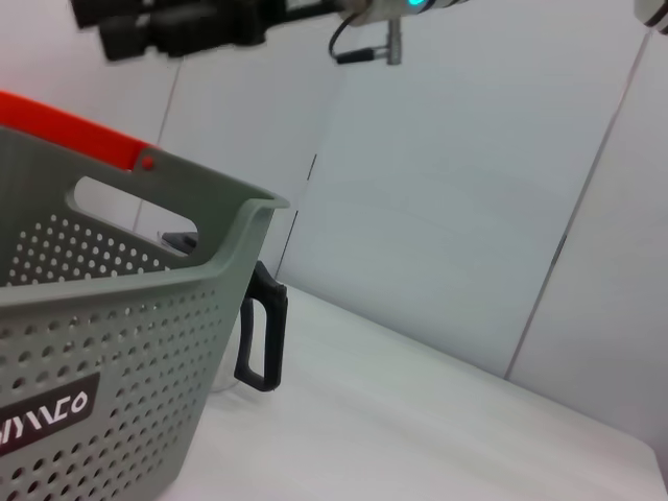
Input: Give the true size of the black handle near (265, 289) along its longest axis.
Output: 99 millimetres
Input: Camera distance of the grey-green storage bin?
Output: 263 millimetres
